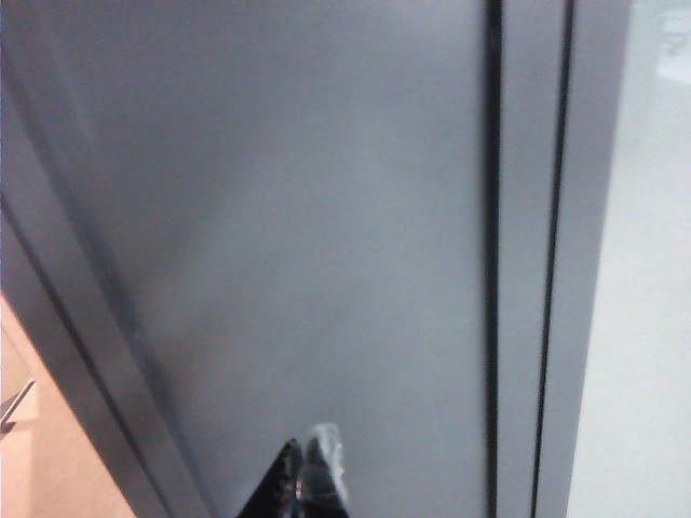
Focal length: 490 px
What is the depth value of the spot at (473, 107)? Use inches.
It's 9.4 in away.
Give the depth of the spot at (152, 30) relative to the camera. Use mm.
Approximately 211 mm.
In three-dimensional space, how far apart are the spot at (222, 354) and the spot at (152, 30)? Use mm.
Looks like 182 mm.
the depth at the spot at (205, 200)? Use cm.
I'd say 25.2 cm.
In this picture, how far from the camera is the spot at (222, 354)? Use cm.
It's 30.2 cm away.
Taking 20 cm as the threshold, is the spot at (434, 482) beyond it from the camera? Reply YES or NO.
YES
